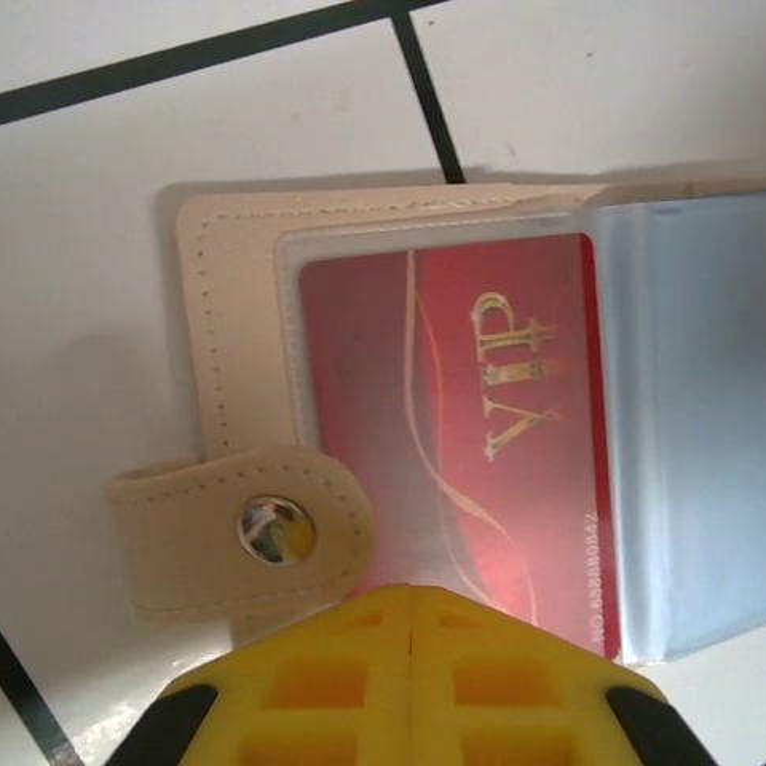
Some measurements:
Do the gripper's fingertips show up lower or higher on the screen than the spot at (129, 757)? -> higher
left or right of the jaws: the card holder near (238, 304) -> left
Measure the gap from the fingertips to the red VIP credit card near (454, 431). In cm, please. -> 3.3 centimetres
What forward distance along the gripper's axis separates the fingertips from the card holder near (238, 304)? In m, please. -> 0.027 metres
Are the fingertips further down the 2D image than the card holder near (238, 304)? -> yes
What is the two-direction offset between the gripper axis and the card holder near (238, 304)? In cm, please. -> 2.8 centimetres left; 3.9 centimetres up
